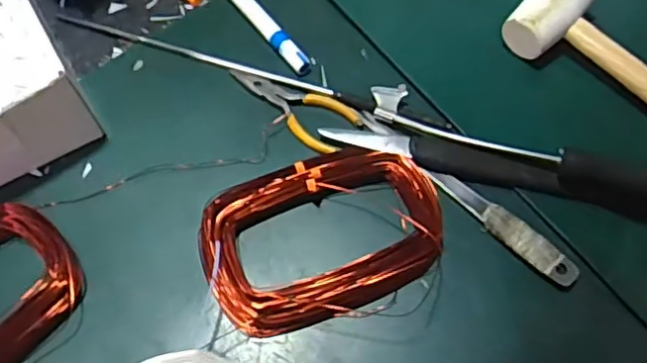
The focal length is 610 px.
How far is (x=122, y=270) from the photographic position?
1.518 ft

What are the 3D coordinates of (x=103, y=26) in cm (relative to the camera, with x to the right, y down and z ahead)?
(-20.1, -14.1, 57.6)

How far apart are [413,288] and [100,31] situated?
0.366m

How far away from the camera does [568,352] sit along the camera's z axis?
433mm

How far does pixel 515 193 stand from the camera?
480 millimetres

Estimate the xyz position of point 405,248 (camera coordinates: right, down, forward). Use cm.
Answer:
(6.0, 5.0, 44.4)

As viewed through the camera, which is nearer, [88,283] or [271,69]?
[88,283]

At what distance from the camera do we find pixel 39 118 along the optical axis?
0.457 metres

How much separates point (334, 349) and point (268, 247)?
9.6 centimetres

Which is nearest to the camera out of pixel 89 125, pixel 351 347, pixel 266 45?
pixel 351 347

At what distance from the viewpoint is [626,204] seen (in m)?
0.491

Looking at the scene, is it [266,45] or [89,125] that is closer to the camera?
[89,125]

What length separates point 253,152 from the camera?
50.9cm

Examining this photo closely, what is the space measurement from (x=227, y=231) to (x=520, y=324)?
0.226m

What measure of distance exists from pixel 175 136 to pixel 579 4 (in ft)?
1.140

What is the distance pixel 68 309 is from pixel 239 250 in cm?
13.2

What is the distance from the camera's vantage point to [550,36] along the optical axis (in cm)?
51.4

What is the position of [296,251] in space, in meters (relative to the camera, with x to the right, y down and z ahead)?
(-0.021, 0.055, 0.474)

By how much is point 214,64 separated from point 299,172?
5.38 inches

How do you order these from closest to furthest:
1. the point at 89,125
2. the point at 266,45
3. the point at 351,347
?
1. the point at 351,347
2. the point at 89,125
3. the point at 266,45

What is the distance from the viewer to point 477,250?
460 mm

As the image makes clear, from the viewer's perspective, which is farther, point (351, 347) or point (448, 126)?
point (448, 126)

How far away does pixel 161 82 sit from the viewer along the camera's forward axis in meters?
0.543
